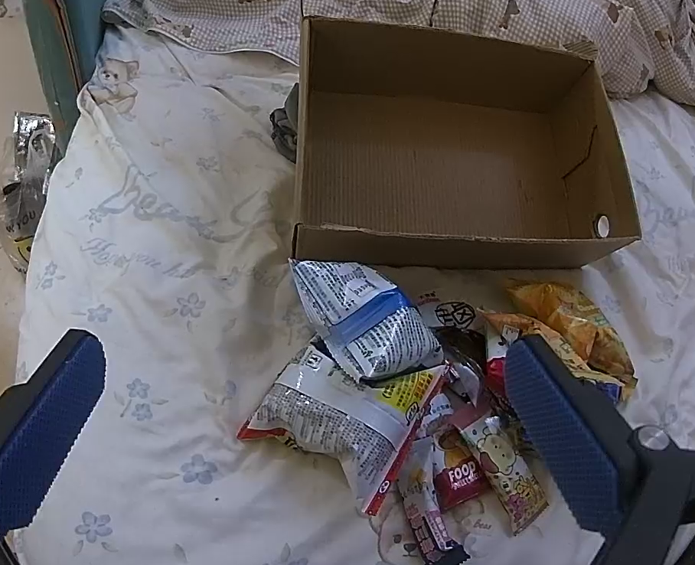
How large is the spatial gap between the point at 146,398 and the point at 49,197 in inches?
10.44

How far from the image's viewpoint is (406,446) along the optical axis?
0.265 m

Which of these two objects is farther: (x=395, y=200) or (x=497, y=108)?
(x=497, y=108)

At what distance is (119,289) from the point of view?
34.4 cm

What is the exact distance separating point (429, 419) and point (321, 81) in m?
0.314

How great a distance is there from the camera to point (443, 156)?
1.433 ft

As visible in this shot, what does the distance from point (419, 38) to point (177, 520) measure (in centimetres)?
40.4

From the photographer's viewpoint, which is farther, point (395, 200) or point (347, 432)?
point (395, 200)

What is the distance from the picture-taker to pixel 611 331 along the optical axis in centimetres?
31.9

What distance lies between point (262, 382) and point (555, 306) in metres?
0.218

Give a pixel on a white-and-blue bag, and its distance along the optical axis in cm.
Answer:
[361, 322], 28.8 cm

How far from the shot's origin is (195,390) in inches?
12.00

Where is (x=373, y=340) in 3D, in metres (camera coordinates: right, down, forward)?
(0.015, 0.034, 0.272)

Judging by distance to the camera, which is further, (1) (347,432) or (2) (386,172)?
(2) (386,172)

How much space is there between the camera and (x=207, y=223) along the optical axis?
39.8 centimetres

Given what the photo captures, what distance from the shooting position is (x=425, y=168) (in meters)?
0.431

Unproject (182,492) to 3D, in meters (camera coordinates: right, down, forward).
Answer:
(-0.096, 0.133, 0.258)

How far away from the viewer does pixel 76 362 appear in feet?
0.303
